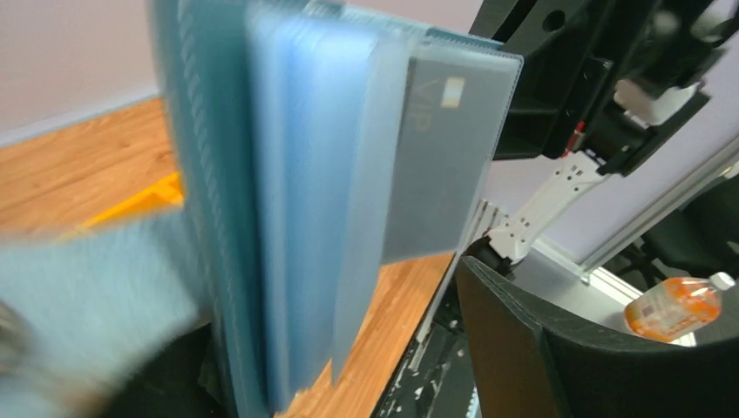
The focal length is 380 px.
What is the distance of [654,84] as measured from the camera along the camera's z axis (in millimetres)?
252

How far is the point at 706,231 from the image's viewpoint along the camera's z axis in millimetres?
2046

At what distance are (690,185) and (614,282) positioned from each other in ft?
1.002

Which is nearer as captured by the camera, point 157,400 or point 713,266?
point 157,400

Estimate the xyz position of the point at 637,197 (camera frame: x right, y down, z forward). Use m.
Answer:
(0.546, -0.033, 0.778)

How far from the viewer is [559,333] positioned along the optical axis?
72 millimetres

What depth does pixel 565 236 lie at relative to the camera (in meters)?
0.901

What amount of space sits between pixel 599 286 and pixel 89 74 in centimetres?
114.7

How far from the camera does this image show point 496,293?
0.101m

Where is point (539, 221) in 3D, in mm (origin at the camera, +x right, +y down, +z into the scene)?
(248, 13, 569)

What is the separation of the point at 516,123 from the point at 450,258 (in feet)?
2.025

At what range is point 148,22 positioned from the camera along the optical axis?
2.309ft

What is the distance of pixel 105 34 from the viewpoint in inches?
25.46

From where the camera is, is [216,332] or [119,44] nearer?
[216,332]

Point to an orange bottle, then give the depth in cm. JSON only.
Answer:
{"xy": [680, 309], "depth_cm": 73.2}

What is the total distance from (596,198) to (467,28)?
1.504 feet

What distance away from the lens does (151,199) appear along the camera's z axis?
0.541 metres

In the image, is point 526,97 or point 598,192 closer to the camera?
point 526,97
